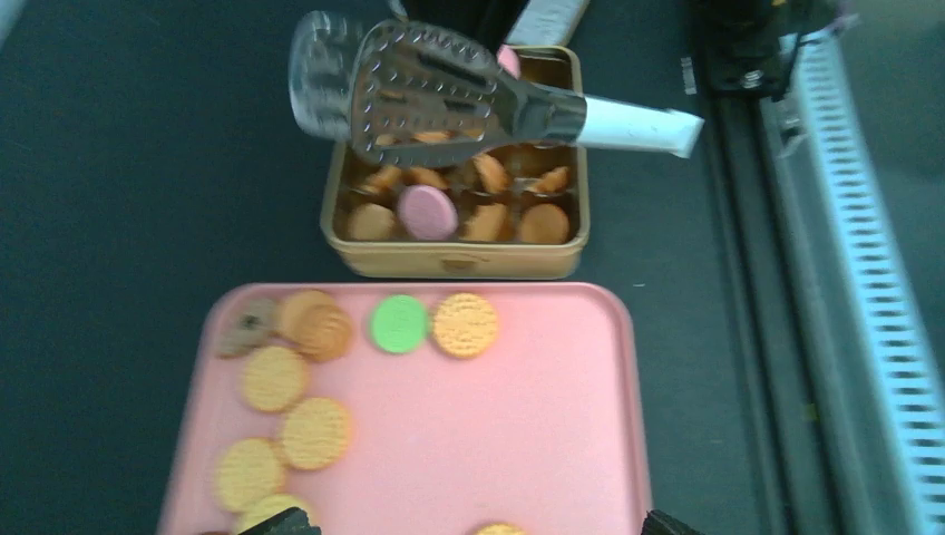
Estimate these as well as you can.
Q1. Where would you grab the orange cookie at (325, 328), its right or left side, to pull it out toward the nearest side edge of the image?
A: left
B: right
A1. A

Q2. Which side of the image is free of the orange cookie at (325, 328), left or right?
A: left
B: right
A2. B

